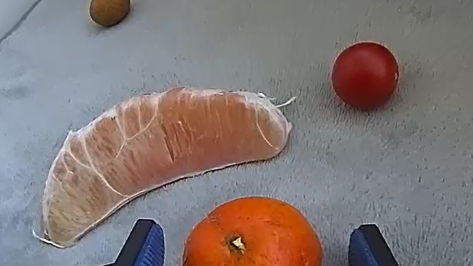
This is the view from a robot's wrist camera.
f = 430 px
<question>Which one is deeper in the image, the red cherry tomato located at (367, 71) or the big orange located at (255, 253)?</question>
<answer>the red cherry tomato</answer>
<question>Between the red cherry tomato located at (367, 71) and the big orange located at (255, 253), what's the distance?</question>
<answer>8 centimeters</answer>
